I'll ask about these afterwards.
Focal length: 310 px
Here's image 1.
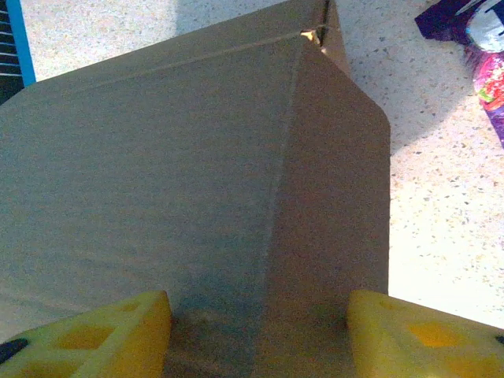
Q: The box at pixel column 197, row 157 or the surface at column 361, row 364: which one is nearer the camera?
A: surface at column 361, row 364
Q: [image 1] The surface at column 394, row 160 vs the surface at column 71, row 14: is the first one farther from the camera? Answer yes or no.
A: no
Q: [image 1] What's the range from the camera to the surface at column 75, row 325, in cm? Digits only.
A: 7.0
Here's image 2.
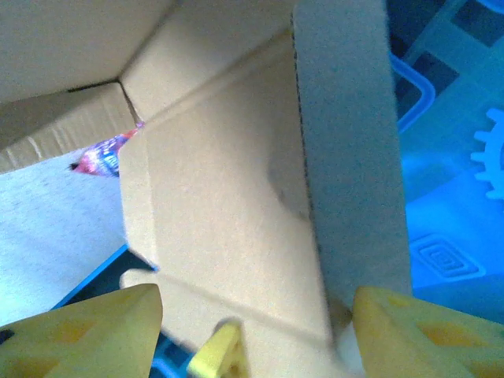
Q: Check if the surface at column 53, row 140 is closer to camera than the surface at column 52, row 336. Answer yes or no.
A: no
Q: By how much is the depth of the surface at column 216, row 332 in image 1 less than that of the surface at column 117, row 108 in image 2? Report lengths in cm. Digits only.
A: 21.2
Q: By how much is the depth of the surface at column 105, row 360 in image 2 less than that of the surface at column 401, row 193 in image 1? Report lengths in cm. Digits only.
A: 20.1
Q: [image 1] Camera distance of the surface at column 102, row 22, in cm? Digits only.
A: 42.3
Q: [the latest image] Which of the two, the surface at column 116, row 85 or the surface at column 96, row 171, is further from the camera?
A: surface at column 96, row 171
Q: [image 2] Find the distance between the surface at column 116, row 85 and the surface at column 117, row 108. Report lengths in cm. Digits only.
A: 2.1
